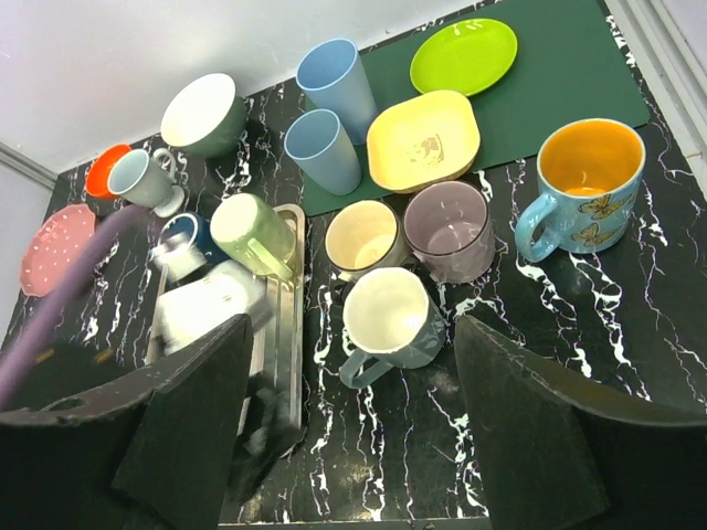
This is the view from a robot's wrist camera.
The spot at (103, 272) sits 766 millimetres from the camera.
In this image, the spot at (636, 35) is behind the spot at (649, 392) by roughly 154 millimetres.
The distance of the spot at (636, 35) from the spot at (678, 304) is about 358 millimetres.
Relative to the camera, the spot at (304, 380) is deeper than the spot at (622, 318) by 107 millimetres.
